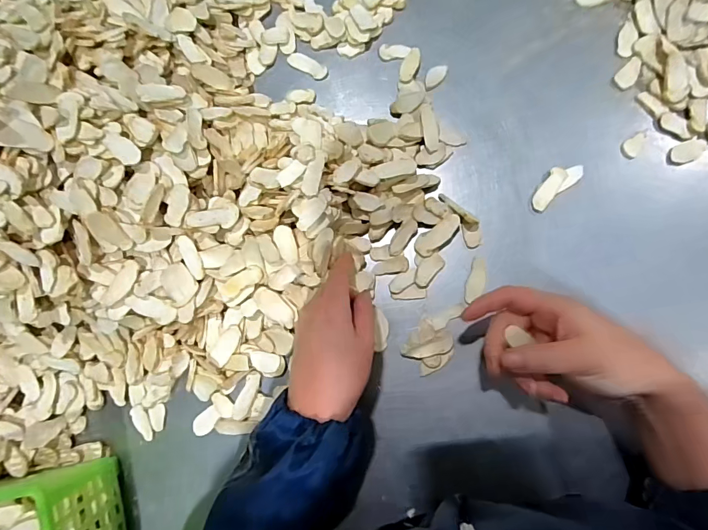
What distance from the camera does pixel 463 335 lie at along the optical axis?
38.7cm

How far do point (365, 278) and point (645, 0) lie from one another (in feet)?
1.25

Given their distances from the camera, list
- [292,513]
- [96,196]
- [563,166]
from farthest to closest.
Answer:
[563,166] > [96,196] > [292,513]

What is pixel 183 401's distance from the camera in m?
0.42

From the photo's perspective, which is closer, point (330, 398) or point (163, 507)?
point (330, 398)

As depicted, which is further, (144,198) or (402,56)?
(402,56)

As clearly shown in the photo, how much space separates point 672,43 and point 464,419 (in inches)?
16.04

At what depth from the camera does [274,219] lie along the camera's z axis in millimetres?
370

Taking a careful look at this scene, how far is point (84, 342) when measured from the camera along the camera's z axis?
0.42 meters

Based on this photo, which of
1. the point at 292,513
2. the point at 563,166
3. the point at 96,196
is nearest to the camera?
the point at 292,513

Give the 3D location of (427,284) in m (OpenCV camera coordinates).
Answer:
(0.071, 0.019, 0.395)

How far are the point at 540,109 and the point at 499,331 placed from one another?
23.4cm

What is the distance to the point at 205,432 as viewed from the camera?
409 millimetres

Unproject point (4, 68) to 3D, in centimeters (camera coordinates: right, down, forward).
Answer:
(-29.3, -16.6, 34.5)

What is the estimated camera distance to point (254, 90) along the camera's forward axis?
1.450 feet

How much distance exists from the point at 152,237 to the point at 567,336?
36.0 centimetres

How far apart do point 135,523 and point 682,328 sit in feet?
1.83

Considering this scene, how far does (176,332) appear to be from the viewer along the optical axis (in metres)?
0.41

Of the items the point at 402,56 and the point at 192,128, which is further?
the point at 402,56

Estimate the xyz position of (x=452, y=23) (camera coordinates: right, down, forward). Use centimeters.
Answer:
(10.4, -25.5, 43.4)

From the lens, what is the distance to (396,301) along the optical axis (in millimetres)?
399

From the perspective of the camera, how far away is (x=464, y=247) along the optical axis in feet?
1.31

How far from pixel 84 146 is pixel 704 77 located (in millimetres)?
557
